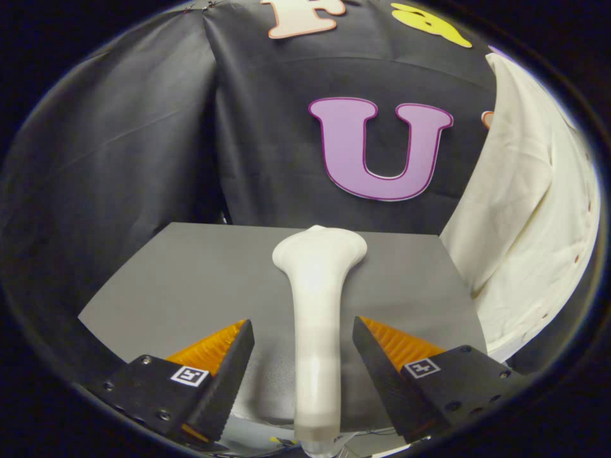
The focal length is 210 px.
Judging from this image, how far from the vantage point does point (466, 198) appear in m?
0.208

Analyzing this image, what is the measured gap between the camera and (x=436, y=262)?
233mm

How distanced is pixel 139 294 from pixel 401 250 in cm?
36.1

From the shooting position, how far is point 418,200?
48.4 centimetres

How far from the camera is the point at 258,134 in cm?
41.6

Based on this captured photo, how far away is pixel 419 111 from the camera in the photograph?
0.339 metres

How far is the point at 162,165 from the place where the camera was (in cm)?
32.1

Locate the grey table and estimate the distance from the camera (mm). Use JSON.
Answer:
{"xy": [191, 280], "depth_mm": 226}

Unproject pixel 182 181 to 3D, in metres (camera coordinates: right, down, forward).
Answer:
(-0.250, -0.114, 0.364)

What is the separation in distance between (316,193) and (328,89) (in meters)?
0.300

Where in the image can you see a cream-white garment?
(527,216)

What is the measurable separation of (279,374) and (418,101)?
568mm

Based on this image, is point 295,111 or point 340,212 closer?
point 295,111

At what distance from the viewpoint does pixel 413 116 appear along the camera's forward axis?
0.352 metres

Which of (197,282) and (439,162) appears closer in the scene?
(197,282)

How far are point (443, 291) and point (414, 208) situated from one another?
36.9 centimetres

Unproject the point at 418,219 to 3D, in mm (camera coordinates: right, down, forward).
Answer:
(312, -32, 518)

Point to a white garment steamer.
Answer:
(316, 306)

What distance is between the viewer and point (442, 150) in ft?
1.268

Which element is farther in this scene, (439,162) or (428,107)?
(439,162)
